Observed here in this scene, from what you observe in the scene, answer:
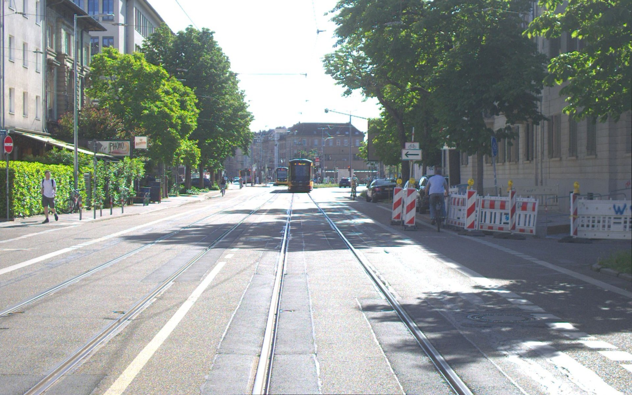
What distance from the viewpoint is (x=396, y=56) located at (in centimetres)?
4108

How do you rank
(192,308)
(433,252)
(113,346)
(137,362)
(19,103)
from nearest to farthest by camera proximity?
(137,362), (113,346), (192,308), (433,252), (19,103)

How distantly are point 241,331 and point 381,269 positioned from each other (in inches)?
304

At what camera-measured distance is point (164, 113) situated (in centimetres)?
7501

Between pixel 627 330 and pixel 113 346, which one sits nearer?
pixel 113 346

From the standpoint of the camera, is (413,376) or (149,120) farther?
(149,120)

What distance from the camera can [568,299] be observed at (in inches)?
565

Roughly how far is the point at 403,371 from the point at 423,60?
3359 centimetres

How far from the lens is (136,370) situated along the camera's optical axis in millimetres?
8944

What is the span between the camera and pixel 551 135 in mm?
45509

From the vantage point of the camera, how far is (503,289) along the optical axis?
15.4m

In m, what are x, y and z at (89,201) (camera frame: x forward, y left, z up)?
(48.82, 9.74, -0.34)

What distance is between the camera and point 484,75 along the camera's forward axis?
36642 millimetres

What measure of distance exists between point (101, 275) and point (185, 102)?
60.7 metres

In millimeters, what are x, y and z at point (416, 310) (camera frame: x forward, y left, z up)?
(13101, -1188, -1356)

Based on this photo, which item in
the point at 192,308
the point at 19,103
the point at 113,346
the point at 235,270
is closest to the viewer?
the point at 113,346

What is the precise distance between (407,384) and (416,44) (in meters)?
32.8

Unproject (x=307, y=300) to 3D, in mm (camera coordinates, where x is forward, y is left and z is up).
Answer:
(14043, 82, -1318)

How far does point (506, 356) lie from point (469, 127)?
27348 millimetres

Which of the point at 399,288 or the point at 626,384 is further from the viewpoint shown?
the point at 399,288

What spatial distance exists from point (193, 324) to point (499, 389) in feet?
14.5

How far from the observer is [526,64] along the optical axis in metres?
35.2

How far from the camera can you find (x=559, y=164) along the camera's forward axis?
4526cm
